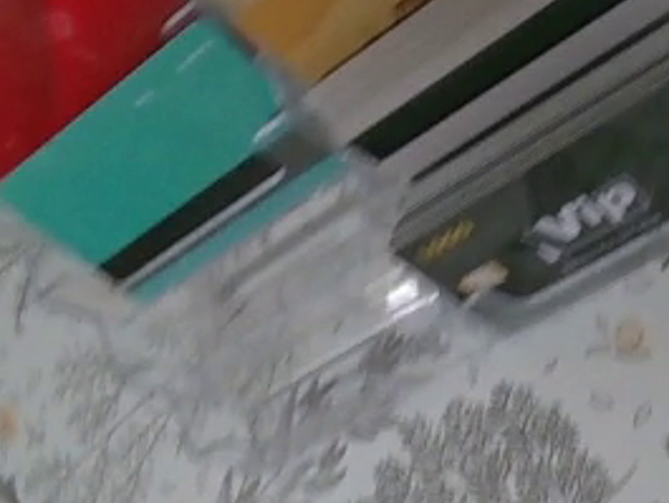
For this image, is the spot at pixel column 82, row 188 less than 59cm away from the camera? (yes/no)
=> yes
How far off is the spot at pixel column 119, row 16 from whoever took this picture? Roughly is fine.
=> approx. 25cm
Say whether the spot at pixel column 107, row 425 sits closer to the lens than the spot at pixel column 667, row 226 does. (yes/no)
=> no
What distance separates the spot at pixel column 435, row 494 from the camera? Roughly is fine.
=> approx. 29cm
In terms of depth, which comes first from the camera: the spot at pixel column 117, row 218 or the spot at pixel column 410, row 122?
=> the spot at pixel column 410, row 122
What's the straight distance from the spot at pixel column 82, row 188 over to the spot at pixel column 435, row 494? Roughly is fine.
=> approx. 13cm
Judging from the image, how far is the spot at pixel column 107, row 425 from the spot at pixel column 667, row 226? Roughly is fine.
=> approx. 23cm
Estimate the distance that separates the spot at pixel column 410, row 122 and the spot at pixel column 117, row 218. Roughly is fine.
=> approx. 9cm
